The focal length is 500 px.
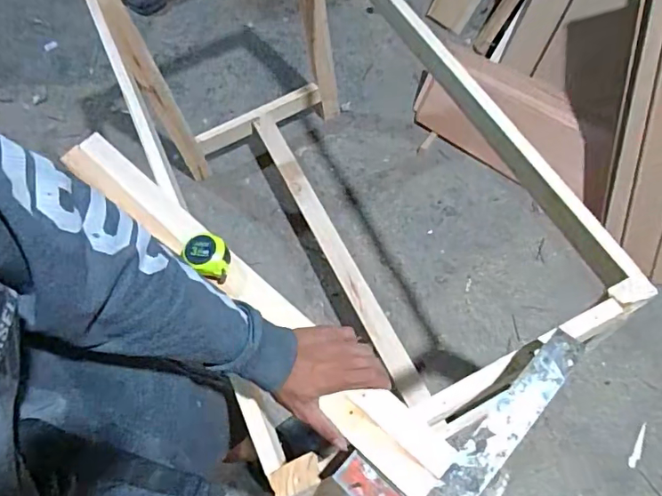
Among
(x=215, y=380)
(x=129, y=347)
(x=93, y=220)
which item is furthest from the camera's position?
(x=215, y=380)

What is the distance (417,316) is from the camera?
1.458 metres

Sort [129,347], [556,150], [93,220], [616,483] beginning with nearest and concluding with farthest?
[93,220]
[129,347]
[616,483]
[556,150]

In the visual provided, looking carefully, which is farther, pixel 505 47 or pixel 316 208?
pixel 505 47

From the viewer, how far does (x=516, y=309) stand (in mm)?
1456

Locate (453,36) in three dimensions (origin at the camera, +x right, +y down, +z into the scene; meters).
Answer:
(0.474, -0.818, 1.936)

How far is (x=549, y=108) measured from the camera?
5.316 ft

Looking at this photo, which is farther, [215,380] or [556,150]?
[556,150]

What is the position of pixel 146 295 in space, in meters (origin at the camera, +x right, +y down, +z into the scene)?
(-0.151, 0.039, 0.406)

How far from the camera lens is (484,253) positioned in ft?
5.005

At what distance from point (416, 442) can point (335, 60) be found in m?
1.752

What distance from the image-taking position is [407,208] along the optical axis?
5.353ft

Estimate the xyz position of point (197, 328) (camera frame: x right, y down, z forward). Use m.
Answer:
(-0.124, 0.075, 0.461)

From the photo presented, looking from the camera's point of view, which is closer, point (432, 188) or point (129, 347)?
point (129, 347)

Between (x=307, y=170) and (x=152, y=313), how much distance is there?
1.380m

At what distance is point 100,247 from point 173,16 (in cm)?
227.5

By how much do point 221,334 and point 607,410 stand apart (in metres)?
1.223

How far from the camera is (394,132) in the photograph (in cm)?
177.5

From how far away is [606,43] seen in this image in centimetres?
143.4

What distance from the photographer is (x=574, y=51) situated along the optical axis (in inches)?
59.69

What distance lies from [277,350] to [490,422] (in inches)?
9.95

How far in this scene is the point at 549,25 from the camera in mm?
1529

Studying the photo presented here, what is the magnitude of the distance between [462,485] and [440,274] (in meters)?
1.037
